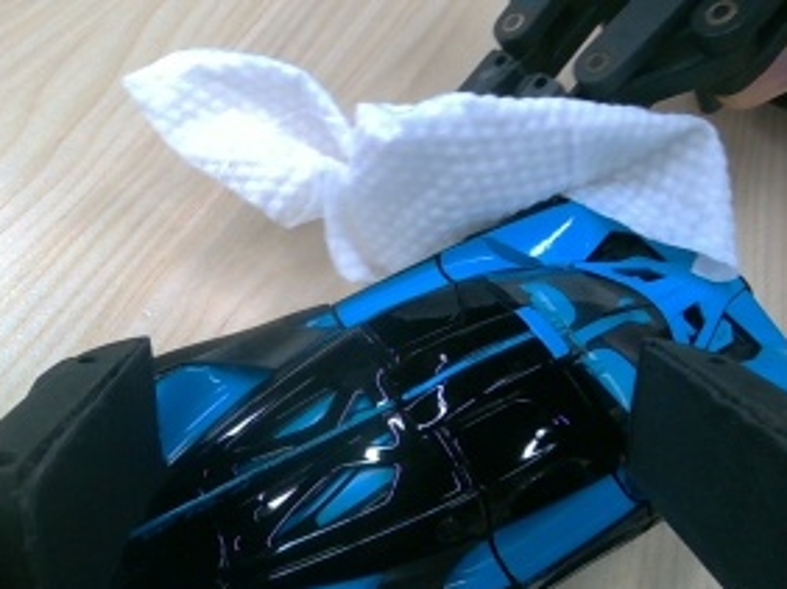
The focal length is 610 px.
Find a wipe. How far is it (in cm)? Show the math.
Position in the image: (470, 168)
Opposite edges: (173, 150), (731, 228)
Size in the image = sqrt((731 - 173)^2 + (228 - 150)^2) = 563 px
True size ≈ 12.3 cm
Depth = focal length * true size / size in the image = 610 * 12.3 / 563 = 13.3 cm
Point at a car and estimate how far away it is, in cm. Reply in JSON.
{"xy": [400, 448], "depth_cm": 9.3}
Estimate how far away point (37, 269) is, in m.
0.158
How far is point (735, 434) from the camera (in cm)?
6.7
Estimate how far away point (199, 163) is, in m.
0.138
